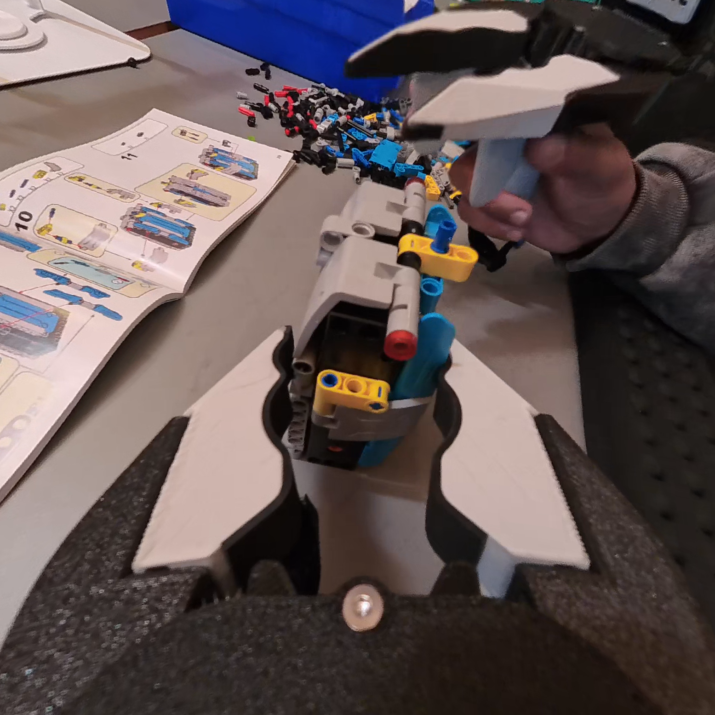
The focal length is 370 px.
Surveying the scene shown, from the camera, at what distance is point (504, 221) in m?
0.227

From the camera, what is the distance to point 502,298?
0.292 metres

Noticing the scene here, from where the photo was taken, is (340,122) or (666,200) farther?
(340,122)

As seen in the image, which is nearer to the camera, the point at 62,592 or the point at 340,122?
the point at 62,592

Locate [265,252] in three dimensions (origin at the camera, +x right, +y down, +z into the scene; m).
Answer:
(-0.063, -0.073, 0.263)

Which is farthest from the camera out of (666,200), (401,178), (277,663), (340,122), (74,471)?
(340,122)

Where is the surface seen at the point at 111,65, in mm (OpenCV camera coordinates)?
(-231, -274, 365)

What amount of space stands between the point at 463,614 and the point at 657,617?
1.17 inches

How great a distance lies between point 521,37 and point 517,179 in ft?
0.199

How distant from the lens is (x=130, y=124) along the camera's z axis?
0.312m

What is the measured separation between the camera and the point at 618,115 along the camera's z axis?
0.521 ft

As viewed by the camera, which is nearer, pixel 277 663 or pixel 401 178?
pixel 277 663

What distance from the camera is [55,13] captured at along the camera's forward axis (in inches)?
15.65

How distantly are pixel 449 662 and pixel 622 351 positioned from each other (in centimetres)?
27.6

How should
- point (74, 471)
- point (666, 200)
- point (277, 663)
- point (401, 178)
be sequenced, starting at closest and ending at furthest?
1. point (277, 663)
2. point (74, 471)
3. point (666, 200)
4. point (401, 178)

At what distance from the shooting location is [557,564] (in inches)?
2.33

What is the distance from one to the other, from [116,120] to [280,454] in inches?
14.43

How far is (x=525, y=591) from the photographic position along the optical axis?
0.192 ft

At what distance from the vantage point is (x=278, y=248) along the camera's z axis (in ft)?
0.878

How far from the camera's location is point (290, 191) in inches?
12.32

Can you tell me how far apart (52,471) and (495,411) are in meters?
0.174

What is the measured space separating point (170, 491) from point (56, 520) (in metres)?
0.113

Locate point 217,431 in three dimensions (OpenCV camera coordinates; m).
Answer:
(-0.032, 0.017, 0.087)
